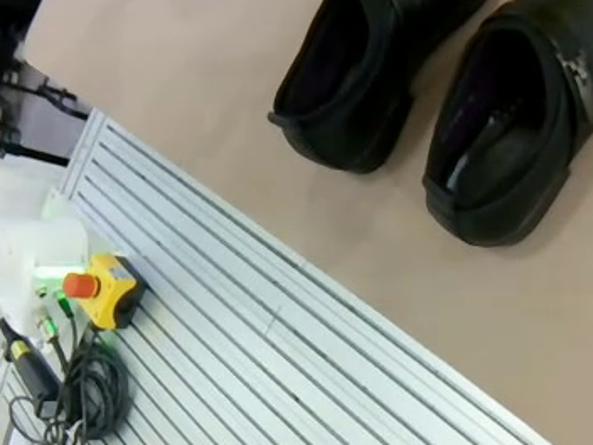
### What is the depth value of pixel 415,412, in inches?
Approximately 22.3 in.

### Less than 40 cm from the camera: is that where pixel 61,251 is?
No.

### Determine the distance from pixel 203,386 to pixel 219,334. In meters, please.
Approximately 0.071 m.

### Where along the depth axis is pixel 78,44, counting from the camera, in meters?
Approximately 0.798 m.

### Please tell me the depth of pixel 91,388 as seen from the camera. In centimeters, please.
Approximately 84.2 cm.

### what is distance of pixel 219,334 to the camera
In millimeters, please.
Approximately 739 mm.

